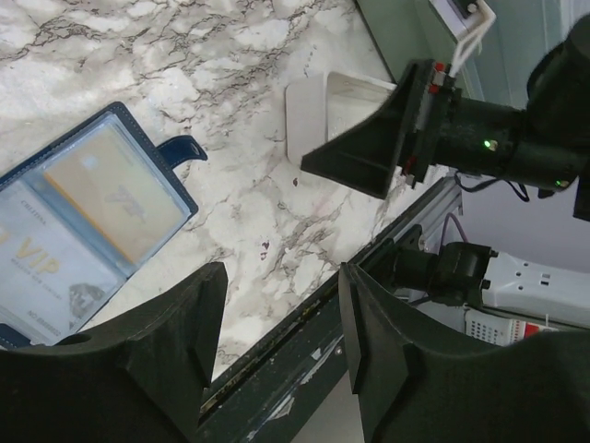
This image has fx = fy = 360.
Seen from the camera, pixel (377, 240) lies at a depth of 55.8 centimeters.
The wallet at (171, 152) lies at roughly 28.8 centimeters from the camera.
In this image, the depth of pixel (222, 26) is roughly 31.5 centimeters.
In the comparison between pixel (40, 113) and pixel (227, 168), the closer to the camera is pixel (40, 113).
